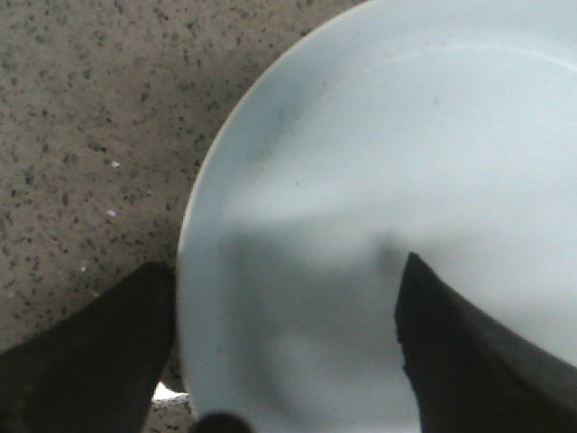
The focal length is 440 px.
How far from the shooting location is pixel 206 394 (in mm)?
130

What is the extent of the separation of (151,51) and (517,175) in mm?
126

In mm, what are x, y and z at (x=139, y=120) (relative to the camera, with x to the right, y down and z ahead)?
(-49, -25, 144)

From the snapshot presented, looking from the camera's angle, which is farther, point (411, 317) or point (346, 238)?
point (346, 238)

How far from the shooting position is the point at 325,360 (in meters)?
0.136

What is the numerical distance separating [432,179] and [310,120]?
4.4 centimetres

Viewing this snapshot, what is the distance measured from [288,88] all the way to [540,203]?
0.291 ft

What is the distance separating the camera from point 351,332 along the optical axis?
137mm

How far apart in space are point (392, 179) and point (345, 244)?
2.6 centimetres

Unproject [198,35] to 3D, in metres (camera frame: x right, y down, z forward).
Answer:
(-0.030, -0.053, 0.148)

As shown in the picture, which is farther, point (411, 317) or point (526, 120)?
point (526, 120)

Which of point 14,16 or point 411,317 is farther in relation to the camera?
point 14,16

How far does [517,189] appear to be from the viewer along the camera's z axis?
143mm

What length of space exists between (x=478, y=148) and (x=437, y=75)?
2.7cm

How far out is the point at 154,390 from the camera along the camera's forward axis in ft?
0.363

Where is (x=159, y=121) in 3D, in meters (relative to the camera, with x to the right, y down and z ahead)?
(-0.042, -0.024, 0.144)

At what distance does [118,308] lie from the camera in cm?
9.2

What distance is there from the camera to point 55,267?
138 mm

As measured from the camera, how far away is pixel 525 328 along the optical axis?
0.138 metres

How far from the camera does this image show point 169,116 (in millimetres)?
145

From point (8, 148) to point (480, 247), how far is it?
15.4 centimetres
